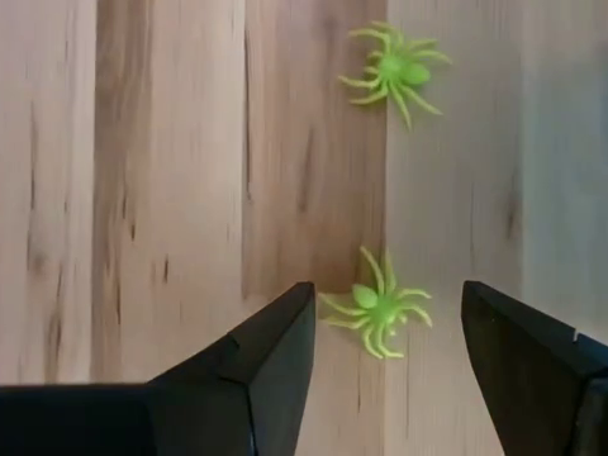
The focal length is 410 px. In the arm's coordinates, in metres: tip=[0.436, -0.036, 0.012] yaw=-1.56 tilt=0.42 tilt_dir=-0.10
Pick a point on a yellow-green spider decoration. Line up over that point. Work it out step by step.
Yellow-green spider decoration: pixel (386, 303)
Going straight down, the gripper lands at: (388, 292)
Gap right in the image ≈ 0.000 m
Gap up in the image ≈ -0.004 m
Image right, in the arm's axes = (cos(yaw), sin(yaw)) = (cos(-1.56), sin(-1.56)) = (0.011, -1.000)
Image up, in the arm's axes = (-sin(yaw), cos(yaw)) = (1.000, 0.011)
Move = gap right × image right + gap up × image up = 0.000 × (0.011, -1.000) + (-0.004) × (1.000, 0.011) = (-0.004, 0.000) m
New position = tip + move = (0.436, -0.036) + (-0.004, 0.000) = (0.432, -0.036) m
Distance to move = √((-0.004)² + 0.000²) = 0.004 m
Lined up to begin with (within 0.02 m)? 0.004 < 0.02, so yes
